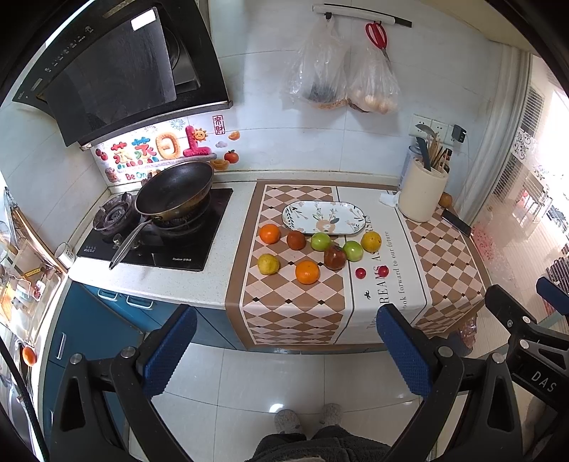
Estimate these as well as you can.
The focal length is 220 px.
Please determine how far apart the surface at x=226, y=95 and the bare patterned plate at x=324, y=222 are. Use m. Roughly is fine.
Answer:
0.53 meters
How far is the bare patterned plate at x=324, y=222 from where the picture was taken (m)? Roughly is fine.
Answer:
0.72 meters
Depth of the yellowish fruit at x=268, y=263 from the viewer (m)? Roughly is fine.
Answer:
0.57 meters
Tell me the distance from the camera to the worktop at x=227, y=213. Use m. Roughly is fine.
Answer:
0.77 meters
Given 2 meters, is the surface at x=337, y=395 nearer the camera than that? (Y/N)
Answer:
Y
